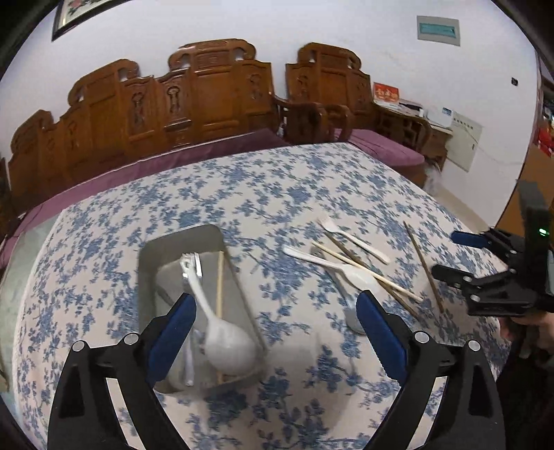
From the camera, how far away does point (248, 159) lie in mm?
589

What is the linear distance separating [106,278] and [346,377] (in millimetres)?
381

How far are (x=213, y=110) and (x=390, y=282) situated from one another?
121.7 centimetres

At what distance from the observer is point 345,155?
63.0 centimetres

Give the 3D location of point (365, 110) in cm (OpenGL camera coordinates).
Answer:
(67.2, 95.2, -131.8)

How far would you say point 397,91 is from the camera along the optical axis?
4.163 feet

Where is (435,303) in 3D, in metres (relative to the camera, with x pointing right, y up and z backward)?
(0.236, -0.100, -0.241)

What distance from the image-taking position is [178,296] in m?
0.257

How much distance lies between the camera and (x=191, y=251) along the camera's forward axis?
0.996ft

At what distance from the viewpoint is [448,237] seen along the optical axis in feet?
1.132

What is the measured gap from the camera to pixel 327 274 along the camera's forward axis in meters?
0.291

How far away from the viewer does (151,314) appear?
21.7 centimetres

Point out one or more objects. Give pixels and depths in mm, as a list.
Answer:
- blue-flowered tablecloth (277, 187): 467 mm
- metal fork (192, 265): 277 mm
- grey metal tray (180, 242): 287 mm
- white spoon (225, 343): 192 mm
- white fork (353, 239): 335 mm
- single chopstick (425, 267): 292 mm

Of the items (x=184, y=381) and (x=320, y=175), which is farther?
(x=320, y=175)

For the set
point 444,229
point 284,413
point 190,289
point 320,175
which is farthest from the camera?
point 320,175

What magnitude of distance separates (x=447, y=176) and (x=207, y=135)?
1.881 meters

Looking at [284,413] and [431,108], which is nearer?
[284,413]

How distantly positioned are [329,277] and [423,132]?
1299 mm
